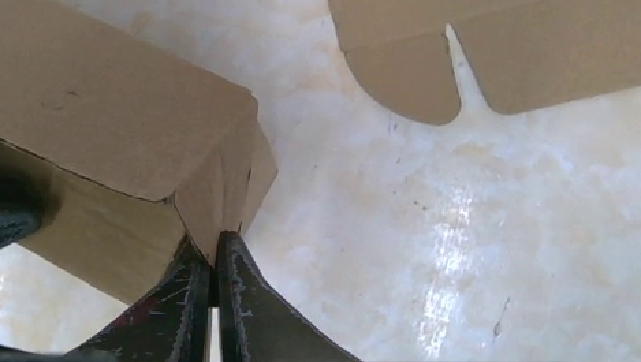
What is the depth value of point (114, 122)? 0.123 meters
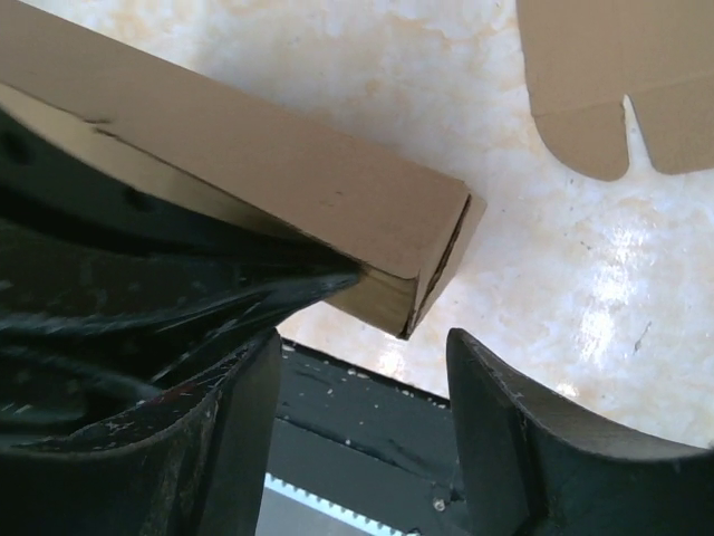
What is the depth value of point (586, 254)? 0.327 meters
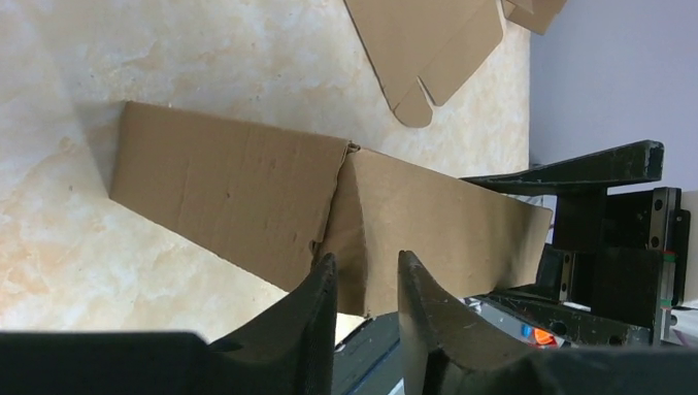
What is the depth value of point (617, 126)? 0.756 meters
